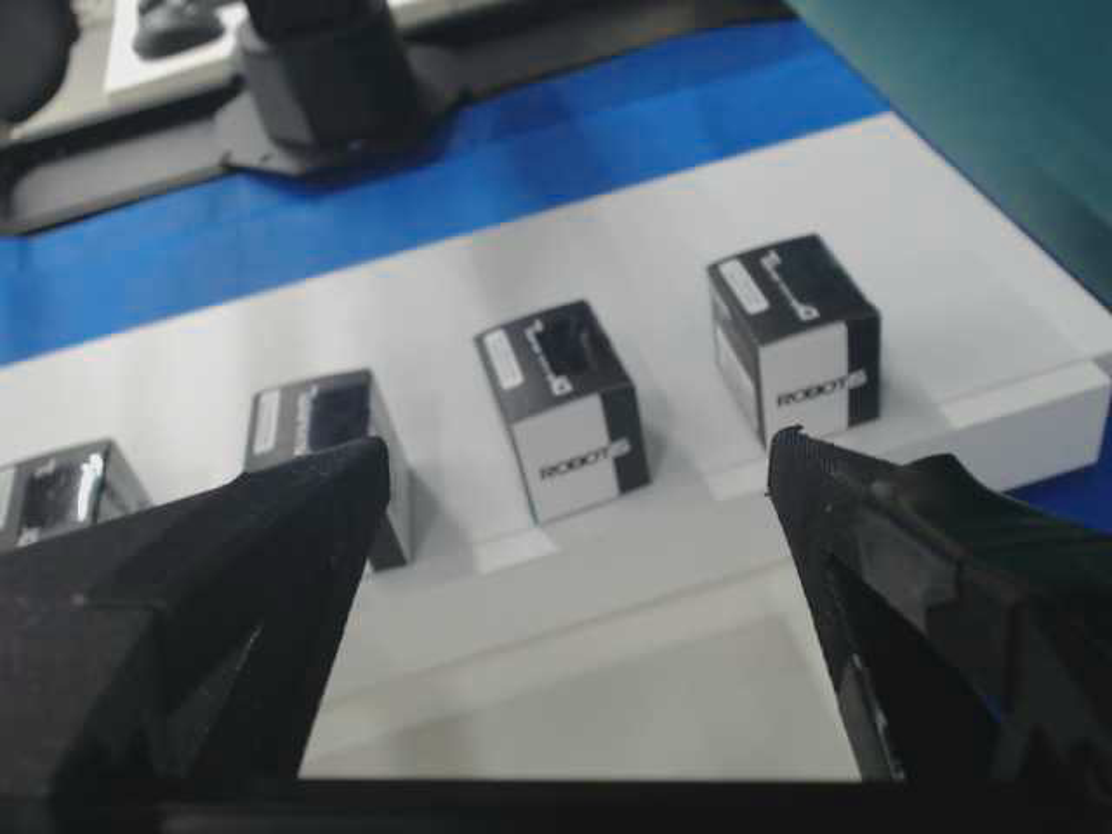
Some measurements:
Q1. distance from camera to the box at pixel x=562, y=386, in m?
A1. About 0.407 m from the camera.

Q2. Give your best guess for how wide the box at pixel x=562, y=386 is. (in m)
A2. I'd put it at 0.047 m.

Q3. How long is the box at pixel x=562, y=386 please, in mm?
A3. around 77 mm

